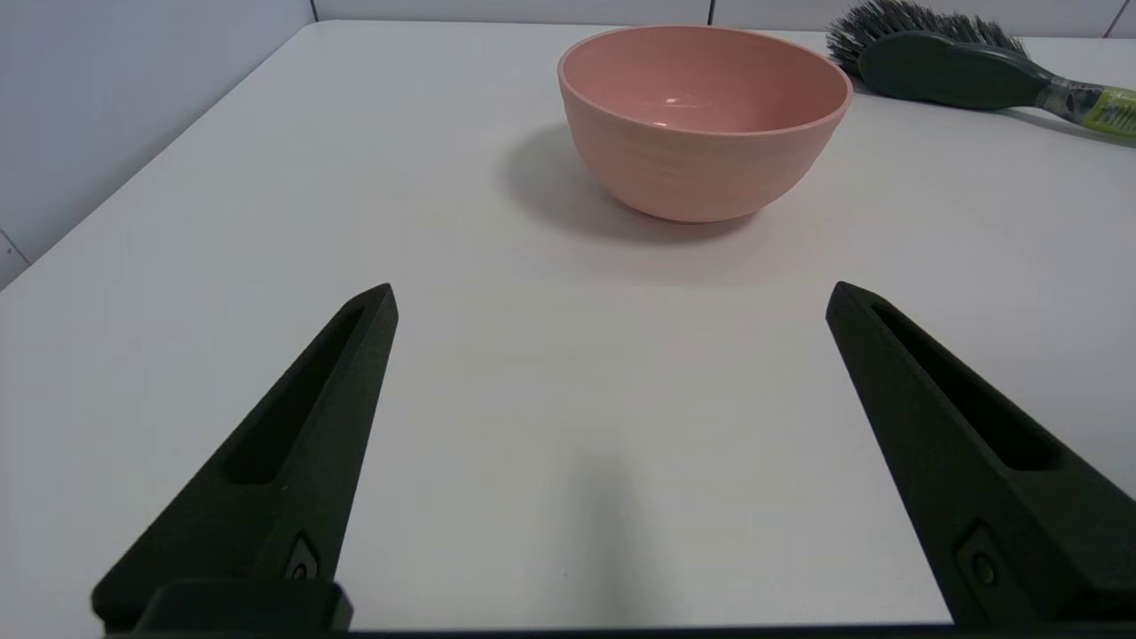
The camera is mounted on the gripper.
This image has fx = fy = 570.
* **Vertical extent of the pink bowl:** 7.4 cm
